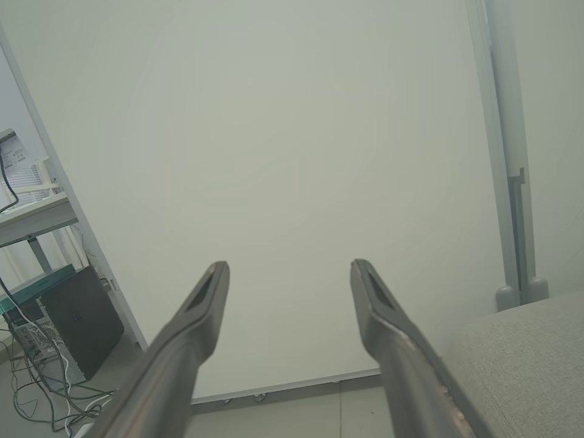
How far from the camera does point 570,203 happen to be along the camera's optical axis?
2.099 ft

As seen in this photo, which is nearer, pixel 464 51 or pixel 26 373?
pixel 464 51

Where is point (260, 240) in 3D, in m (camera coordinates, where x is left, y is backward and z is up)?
(0.076, -0.726, -0.054)

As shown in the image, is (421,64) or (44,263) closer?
(421,64)

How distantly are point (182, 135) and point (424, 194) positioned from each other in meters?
0.556

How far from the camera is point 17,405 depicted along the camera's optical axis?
4.151ft

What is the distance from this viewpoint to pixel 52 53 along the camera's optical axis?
67.4 cm

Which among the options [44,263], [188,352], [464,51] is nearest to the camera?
[188,352]

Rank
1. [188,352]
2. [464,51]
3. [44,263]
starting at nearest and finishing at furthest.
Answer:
[188,352] → [464,51] → [44,263]

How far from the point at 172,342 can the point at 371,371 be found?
836 mm

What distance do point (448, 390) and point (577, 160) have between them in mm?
809

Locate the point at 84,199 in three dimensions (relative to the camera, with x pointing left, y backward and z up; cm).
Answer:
(52.3, -74.7, 4.8)

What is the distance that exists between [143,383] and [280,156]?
0.642 m

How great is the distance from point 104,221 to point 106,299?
128.3cm

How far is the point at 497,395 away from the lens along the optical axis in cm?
32.4

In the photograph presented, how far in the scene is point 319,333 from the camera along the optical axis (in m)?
0.767

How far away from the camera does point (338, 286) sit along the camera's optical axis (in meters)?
0.733

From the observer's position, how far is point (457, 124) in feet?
2.074

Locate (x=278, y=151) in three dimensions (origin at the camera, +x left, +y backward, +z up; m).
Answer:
(0.030, -0.677, 0.149)

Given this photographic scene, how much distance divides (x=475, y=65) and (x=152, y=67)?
663mm

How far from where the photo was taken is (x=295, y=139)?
0.669 metres

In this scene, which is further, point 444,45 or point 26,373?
point 26,373

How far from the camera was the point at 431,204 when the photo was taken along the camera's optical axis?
2.202 feet
